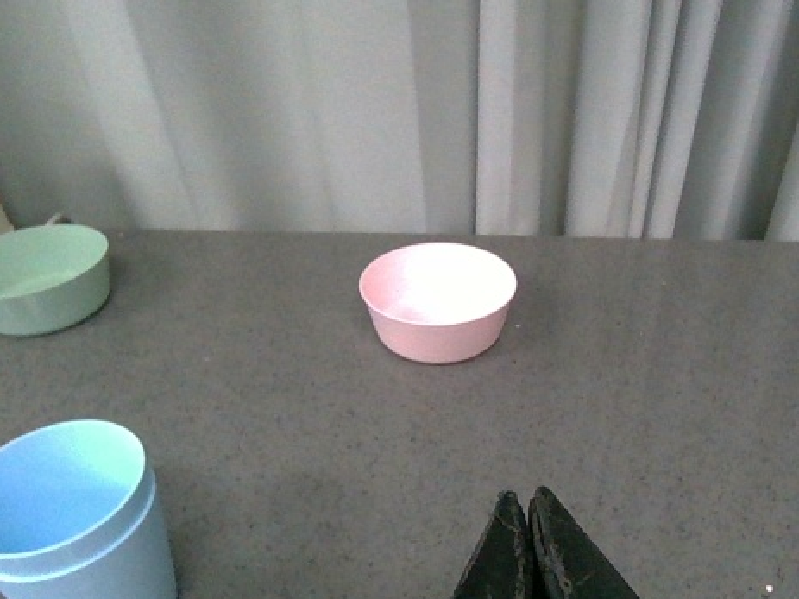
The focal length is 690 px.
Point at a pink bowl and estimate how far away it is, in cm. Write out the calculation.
Location: (439, 297)
Edge pixels: (366, 303), (508, 303)
Span in pixels = 508 - 366 = 142 px
Real span: about 11.1 cm
Distance = focal length * real span / span in pixels = 690 * 11.1 / 142 = 53.9 cm
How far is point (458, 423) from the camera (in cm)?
46.8
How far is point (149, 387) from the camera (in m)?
0.498
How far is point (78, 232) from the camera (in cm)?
61.2
